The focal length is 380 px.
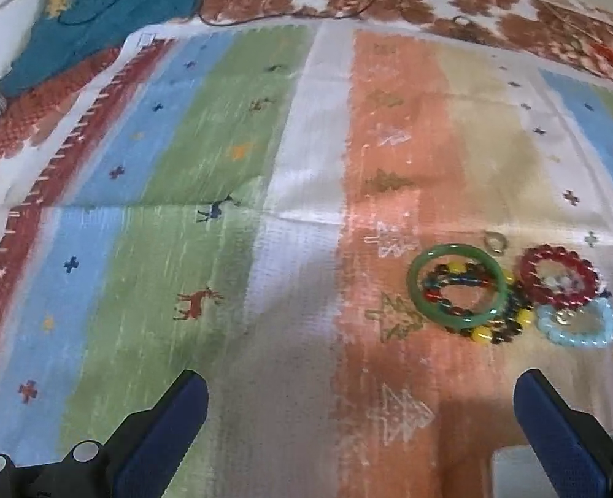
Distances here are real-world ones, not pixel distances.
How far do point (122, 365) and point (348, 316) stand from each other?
0.16 metres

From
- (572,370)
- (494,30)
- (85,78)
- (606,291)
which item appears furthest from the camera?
(494,30)

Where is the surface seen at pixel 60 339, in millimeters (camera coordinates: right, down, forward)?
(-188, 63, 234)

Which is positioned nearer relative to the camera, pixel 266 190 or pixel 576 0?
pixel 266 190

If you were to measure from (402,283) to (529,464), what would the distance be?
0.15 metres

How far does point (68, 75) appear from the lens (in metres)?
0.49

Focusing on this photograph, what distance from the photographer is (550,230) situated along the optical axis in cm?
27.7

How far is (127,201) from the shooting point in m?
0.31

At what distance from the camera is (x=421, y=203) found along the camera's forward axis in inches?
11.87

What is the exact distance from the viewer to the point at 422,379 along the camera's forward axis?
21.6cm

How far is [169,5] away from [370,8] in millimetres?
368

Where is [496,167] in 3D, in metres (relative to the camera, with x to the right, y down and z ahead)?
(0.181, -0.082, 0.327)

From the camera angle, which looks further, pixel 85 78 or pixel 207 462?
pixel 85 78

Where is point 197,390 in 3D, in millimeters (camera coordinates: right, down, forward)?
(-34, 42, 106)

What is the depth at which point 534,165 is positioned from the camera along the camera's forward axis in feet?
1.08

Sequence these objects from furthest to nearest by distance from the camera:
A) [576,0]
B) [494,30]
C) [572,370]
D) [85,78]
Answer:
[576,0], [494,30], [85,78], [572,370]

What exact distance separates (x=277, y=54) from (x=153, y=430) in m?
0.48

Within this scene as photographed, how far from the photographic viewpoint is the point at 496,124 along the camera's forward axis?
37.1cm

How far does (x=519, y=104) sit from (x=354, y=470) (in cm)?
45.2

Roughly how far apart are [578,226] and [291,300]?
0.26 meters

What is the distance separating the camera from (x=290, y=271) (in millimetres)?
262

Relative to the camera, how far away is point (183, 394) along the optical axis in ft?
0.32

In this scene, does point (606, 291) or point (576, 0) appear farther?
point (576, 0)
